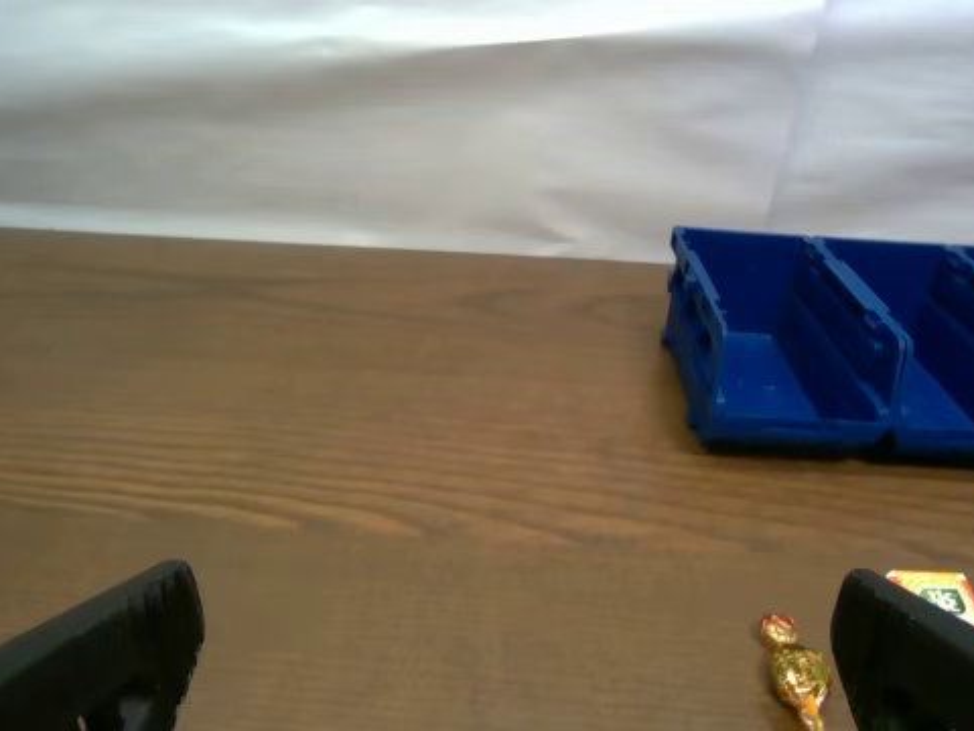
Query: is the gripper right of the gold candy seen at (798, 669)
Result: Nope
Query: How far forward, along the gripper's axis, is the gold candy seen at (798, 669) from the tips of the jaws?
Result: It's 0.117 m.
